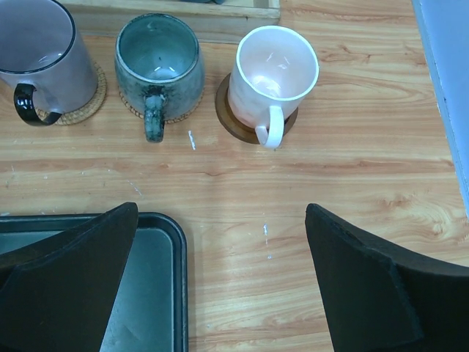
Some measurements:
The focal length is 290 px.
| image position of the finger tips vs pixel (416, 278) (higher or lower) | higher |
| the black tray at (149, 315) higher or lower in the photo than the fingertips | lower |
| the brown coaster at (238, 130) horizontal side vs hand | right |
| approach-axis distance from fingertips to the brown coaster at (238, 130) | 193 mm |
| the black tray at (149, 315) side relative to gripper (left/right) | left |
